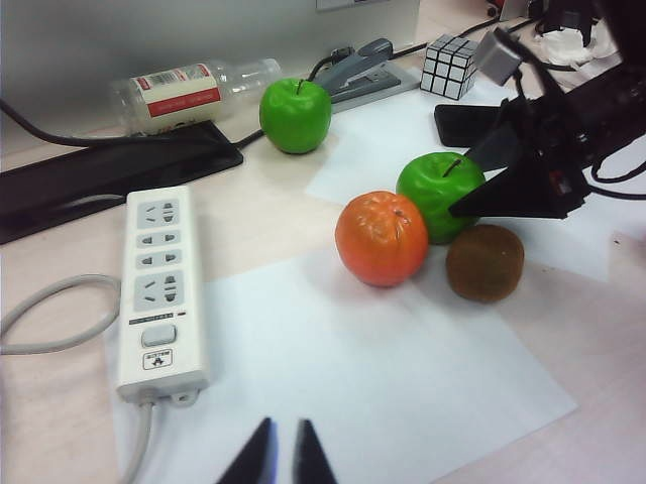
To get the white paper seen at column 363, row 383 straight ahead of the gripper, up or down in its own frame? down
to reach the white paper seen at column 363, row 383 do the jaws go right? yes
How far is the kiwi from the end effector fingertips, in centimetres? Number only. 29.6
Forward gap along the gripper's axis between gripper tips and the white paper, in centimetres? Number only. 17.7
